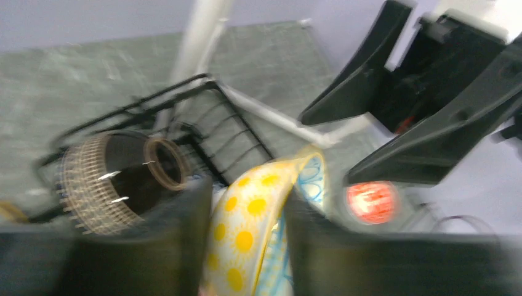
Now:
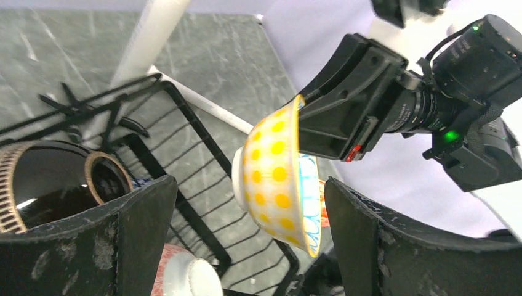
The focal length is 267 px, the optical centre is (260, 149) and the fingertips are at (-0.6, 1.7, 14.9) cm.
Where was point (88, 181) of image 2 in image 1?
[147, 159]
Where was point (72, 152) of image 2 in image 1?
[137, 138]
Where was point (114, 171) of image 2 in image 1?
[168, 154]
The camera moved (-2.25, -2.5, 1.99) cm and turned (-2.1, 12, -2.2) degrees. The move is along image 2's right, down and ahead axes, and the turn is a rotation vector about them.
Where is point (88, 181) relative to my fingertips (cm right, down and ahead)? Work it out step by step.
Same point in image 1: (147, 159)
Lens distortion: small
Without the rotation = (147, 159) rotated by (2.1, -12, 2.2) degrees = (73, 144)
Parallax in y = 144 − 181 = -37 px
Pixels from centre = 144 − 149 = -5 px
Depth = (focal length × move down − pixels from centre × move ahead) ÷ parallax = (267 × (-2.5) − (-5) × 1.99) ÷ (-37) = (-667.5 − (-9.95)) ÷ (-37) = -657.55 ÷ (-37) = 17.8 cm
Right of the camera = (x − centre x) × depth ÷ focal length = (88 − 260) × 17.8 ÷ 267 = -11.5 cm
Down from the camera = (y − centre y) × depth ÷ focal length = (181 − 149) × 17.8 ÷ 267 = 2.1 cm
Offset = (right, down, depth) − fingertips = (-11.5, 2.1, 17.8) − (-0.6, 1.7, 14.9) = (-10.9, 0.4, 2.9) cm
Would closing now pinch that exact spot? no
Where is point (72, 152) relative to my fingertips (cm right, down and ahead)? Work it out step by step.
Same point in image 1: (137, 138)
Lens distortion: small
Without the rotation = (137, 138) rotated by (2.1, -12, 2.2) degrees = (61, 119)
Parallax in y = 119 − 152 = -33 px
Pixels from centre = 119 − 149 = -30 px
Depth = (focal length × move down − pixels from centre × move ahead) ÷ parallax = (267 × (-2.5) − (-30) × 1.99) ÷ (-33) = (-667.5 − (-59.7)) ÷ (-33) = -607.8 ÷ (-33) = 18.4 cm
Right of the camera = (x − centre x) × depth ÷ focal length = (72 − 260) × 18.4 ÷ 267 = -13.0 cm
Down from the camera = (y − centre y) × depth ÷ focal length = (152 − 149) × 18.4 ÷ 267 = 0.2 cm
Offset = (right, down, depth) − fingertips = (-13.0, 0.2, 18.4) − (-0.6, 1.7, 14.9) = (-12.4, -1.5, 3.5) cm
Would closing now pinch that exact spot? no
